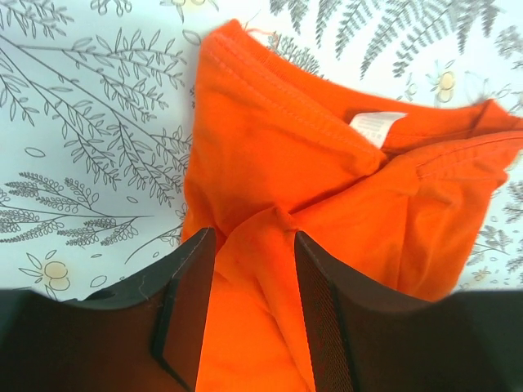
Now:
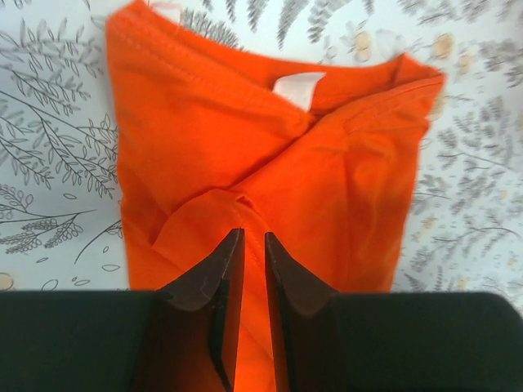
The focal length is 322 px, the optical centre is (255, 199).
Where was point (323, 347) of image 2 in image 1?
on the gripper
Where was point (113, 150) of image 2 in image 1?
[179, 161]
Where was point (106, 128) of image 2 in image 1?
[177, 139]
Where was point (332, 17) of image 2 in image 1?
[420, 53]
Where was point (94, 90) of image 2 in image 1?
[173, 101]
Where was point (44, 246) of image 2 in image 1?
[101, 243]
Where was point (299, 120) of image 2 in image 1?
[372, 158]
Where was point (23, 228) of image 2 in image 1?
[85, 223]
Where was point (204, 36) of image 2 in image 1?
[288, 59]
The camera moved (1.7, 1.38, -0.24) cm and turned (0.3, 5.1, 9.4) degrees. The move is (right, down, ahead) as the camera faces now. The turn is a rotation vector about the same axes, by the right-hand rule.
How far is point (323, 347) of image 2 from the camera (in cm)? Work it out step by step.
Match in image 1: it moves with the camera, so can't triangulate
Depth by eye: about 3.9 cm
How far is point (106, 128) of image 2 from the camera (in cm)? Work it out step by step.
Match in image 1: (177, 139)
Lens distortion: small
Without the rotation = (177, 139) rotated by (-0.3, -5.1, -9.4) degrees = (137, 155)
Disparity in x = 137 - 106 = 31 px
Pixels from centre = 137 - 255 = -118 px
Depth = (focal length * move right - pixels from centre * move ahead) / disparity = (322 * 1.7 - (-118) * (-0.24)) / 31 = (547.4 - 28.32) / 31 = 519.08 / 31 = 16.7 cm
